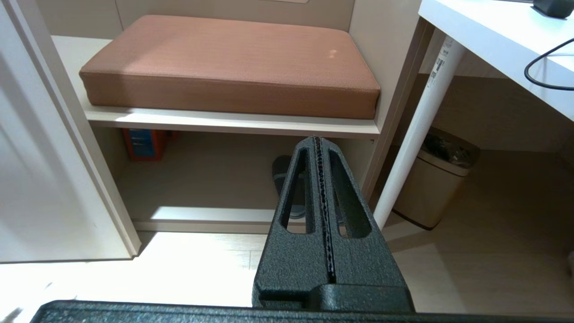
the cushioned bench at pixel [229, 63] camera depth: 68.5 cm
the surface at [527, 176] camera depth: 123.5 cm
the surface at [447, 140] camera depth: 87.6 cm
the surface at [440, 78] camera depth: 50.3 cm
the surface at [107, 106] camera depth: 66.1 cm
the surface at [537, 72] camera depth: 28.0 cm
